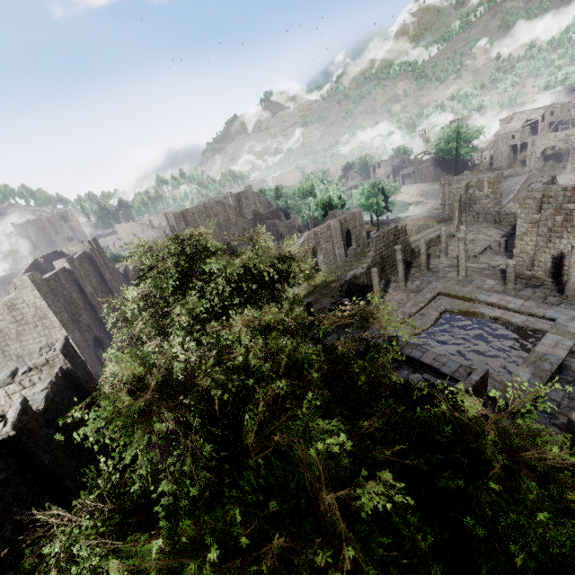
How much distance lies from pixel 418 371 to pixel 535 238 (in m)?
14.8

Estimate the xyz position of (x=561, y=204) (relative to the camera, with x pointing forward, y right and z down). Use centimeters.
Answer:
(1995, 1905, -577)

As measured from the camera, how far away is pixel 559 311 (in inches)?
715

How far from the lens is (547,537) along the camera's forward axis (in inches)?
145

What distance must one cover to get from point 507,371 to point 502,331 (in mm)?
3868

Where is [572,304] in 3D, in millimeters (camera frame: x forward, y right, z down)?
(18984, 18836, 1098)

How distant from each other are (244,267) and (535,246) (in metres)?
23.4

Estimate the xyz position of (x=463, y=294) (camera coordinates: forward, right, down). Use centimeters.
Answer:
(2231, 1363, 52)

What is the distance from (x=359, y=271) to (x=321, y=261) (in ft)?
45.5

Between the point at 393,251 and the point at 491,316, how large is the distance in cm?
1078

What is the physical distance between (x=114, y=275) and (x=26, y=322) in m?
12.0

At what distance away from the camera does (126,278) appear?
127 feet

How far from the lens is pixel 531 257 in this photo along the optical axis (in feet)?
73.7

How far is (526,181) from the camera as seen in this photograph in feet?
156

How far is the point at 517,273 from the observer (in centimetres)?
2378

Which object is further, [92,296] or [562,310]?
[92,296]

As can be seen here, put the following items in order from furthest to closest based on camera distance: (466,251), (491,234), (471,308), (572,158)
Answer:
1. (572,158)
2. (491,234)
3. (466,251)
4. (471,308)

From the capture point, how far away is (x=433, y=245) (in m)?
32.5

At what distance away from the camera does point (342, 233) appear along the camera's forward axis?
134 feet

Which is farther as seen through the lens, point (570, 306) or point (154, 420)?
point (570, 306)

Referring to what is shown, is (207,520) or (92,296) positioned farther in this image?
(92,296)

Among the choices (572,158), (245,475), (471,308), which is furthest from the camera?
(572,158)

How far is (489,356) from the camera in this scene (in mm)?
17031
